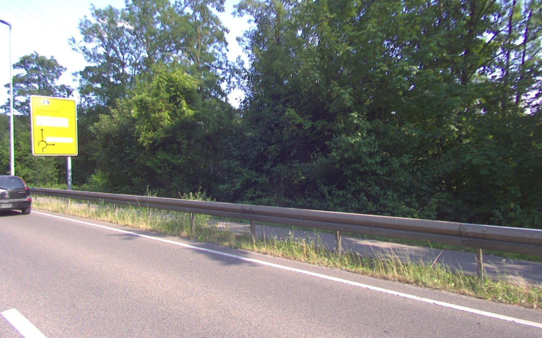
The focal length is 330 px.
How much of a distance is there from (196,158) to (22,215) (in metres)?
7.73

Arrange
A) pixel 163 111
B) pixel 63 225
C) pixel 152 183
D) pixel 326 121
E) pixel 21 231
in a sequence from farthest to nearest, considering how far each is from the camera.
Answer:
pixel 152 183
pixel 163 111
pixel 326 121
pixel 63 225
pixel 21 231

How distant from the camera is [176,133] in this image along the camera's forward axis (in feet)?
47.5

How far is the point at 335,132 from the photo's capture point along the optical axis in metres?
11.3

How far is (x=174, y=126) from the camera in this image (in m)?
14.2

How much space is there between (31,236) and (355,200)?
317 inches

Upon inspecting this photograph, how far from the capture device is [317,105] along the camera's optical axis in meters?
11.0

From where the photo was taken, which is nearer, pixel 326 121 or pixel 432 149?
pixel 432 149

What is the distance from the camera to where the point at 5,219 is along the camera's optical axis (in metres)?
8.51

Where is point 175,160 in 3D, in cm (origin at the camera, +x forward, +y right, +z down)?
(1451, -422, -38)

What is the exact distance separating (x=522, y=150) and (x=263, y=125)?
8262mm

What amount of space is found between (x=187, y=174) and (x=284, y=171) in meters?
6.03

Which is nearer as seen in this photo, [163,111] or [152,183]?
[163,111]

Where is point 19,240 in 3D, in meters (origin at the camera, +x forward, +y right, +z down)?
(7.01, -5.51, 1.54)

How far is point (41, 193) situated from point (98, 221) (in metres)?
1.80

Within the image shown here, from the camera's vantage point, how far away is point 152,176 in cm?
1632

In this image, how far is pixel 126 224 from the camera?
938cm

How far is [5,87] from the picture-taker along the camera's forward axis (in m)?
36.2

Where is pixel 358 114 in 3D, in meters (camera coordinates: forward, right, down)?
(9.92, 2.53, -1.53)

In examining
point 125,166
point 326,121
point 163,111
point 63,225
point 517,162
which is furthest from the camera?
point 125,166

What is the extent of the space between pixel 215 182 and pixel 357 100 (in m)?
9.26

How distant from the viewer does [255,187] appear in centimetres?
1239
